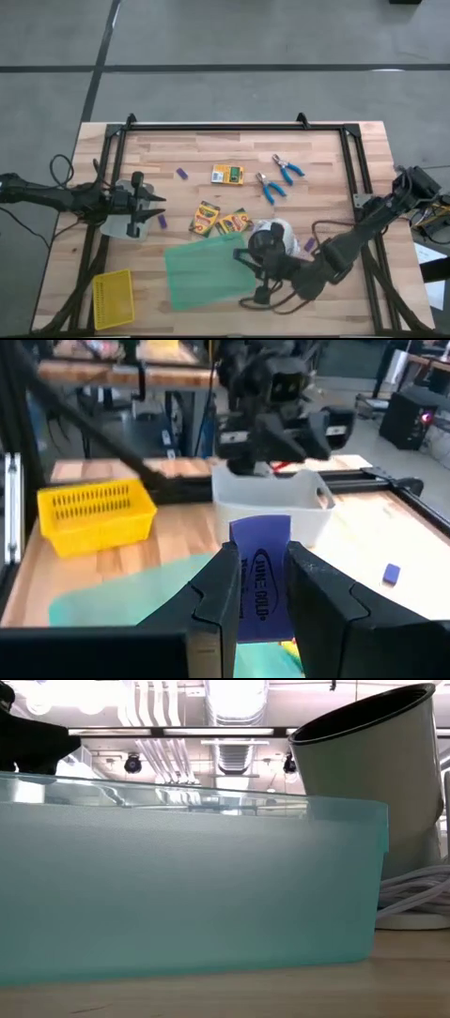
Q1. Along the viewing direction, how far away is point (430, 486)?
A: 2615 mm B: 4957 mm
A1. A

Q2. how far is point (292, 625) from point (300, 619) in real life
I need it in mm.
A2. 8 mm

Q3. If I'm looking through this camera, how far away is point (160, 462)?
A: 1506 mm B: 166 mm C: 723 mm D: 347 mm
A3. C

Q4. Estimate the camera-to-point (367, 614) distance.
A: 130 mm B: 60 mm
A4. B

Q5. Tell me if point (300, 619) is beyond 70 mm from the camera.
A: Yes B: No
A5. A

